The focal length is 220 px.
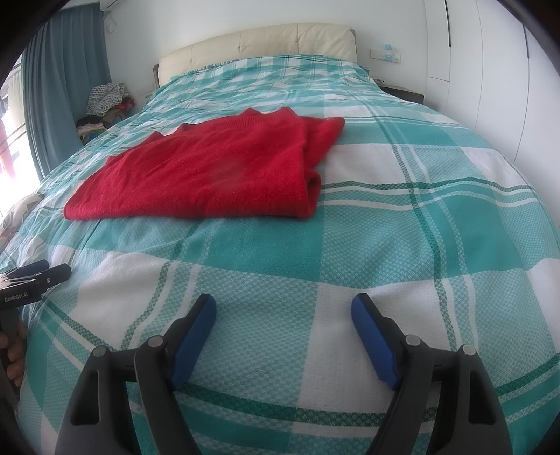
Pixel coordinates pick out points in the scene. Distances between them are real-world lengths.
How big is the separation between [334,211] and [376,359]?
0.10 m

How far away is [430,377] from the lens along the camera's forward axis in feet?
0.15

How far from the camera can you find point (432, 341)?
78mm

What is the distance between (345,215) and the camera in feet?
0.48

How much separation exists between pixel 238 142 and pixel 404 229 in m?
0.20

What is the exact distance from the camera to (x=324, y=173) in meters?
0.19

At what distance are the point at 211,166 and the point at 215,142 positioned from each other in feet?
0.22

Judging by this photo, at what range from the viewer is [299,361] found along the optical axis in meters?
0.09

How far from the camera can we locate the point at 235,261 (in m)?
0.13

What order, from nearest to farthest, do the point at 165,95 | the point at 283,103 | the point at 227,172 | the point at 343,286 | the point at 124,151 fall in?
1. the point at 343,286
2. the point at 227,172
3. the point at 124,151
4. the point at 283,103
5. the point at 165,95

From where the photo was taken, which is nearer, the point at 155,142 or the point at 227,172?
the point at 227,172

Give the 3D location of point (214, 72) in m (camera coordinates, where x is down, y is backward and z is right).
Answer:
(-1.173, -1.107, -0.471)

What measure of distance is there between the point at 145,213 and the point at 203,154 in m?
0.09

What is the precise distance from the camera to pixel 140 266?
0.439 ft

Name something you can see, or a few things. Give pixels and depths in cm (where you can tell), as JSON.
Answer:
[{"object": "sweater", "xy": [210, 172], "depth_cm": 18.3}, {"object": "patterned cloth", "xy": [18, 214]}, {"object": "cream padded headboard", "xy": [259, 42]}, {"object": "bedspread", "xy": [420, 245], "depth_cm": 11.5}]

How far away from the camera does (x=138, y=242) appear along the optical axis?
151mm

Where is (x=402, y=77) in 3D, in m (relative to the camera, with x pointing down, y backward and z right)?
(-1.338, -1.170, 0.985)

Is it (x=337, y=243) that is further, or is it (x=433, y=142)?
(x=433, y=142)
